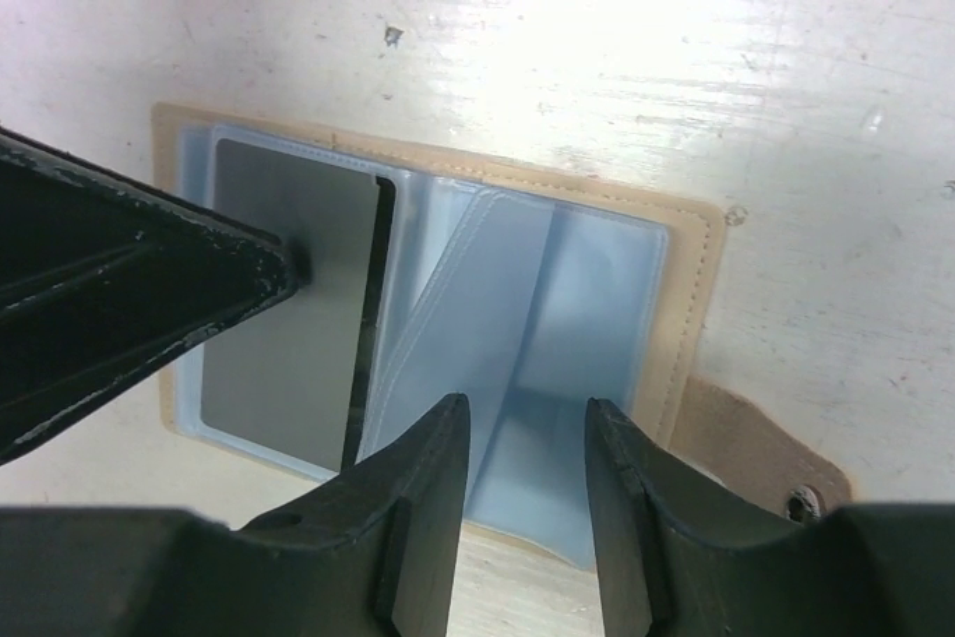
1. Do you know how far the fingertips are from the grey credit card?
7.7 cm
